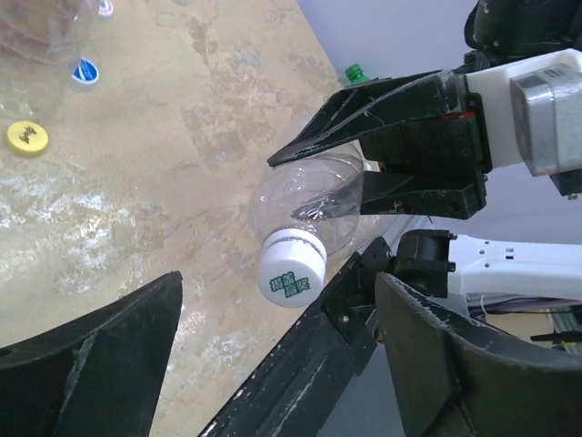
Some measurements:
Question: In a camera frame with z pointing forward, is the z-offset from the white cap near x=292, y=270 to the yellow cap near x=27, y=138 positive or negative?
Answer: Positive

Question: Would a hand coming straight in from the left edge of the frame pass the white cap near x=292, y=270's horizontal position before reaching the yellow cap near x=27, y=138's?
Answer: No

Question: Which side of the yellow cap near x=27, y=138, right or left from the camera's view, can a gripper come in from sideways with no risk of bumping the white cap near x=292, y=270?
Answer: Left

